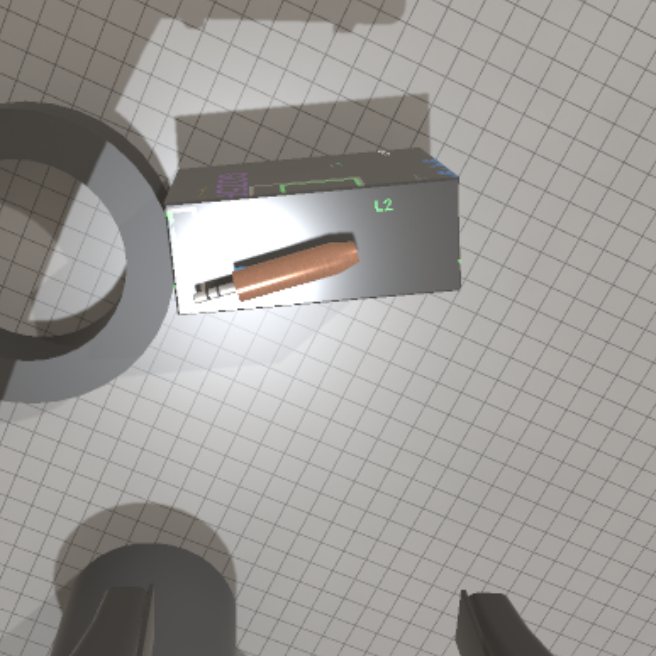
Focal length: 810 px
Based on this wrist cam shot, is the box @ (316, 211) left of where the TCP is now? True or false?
False.
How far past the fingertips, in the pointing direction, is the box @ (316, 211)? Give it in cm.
15.5 cm or so.
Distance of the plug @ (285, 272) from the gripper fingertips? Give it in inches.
Distance is 5.7 in.
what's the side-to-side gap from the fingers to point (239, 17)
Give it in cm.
1.1 cm left, roughly.
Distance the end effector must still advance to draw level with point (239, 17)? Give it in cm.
21.5 cm forward.
